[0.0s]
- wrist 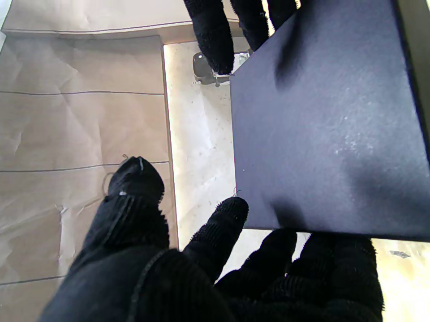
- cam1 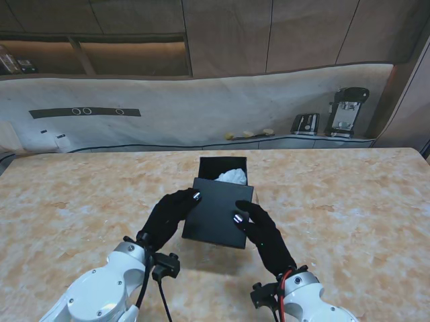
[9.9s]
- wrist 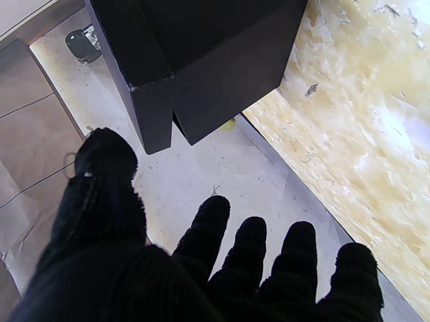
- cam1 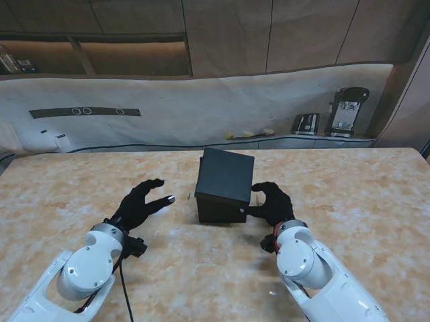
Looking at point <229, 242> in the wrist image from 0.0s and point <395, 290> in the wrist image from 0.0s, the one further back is point <395, 290> in the wrist image from 0.0s.
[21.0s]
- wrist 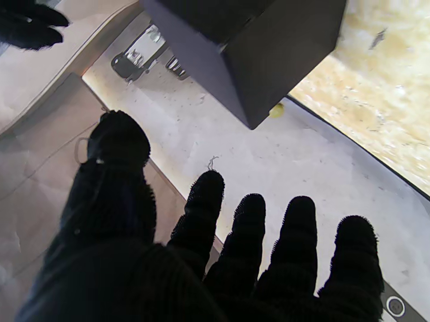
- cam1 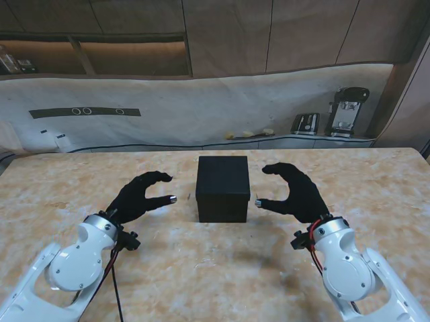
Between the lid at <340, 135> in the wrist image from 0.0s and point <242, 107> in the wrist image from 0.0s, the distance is 9.3 cm.
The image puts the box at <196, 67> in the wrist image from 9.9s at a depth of 19.1 cm.
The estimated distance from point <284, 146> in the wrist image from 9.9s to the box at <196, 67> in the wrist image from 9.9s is 29.9 cm.
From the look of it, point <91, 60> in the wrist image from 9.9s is 69.5 cm from the camera.
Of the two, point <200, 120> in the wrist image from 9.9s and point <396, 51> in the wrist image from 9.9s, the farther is point <200, 120> in the wrist image from 9.9s.
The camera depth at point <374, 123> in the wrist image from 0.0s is 11.2 cm.
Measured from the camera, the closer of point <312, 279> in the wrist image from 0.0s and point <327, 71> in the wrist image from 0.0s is point <312, 279> in the wrist image from 0.0s.
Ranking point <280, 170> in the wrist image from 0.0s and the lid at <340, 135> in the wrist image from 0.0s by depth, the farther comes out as point <280, 170> in the wrist image from 0.0s.
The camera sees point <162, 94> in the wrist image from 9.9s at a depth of 19.1 cm.
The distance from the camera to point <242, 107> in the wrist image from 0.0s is 20.4 cm.
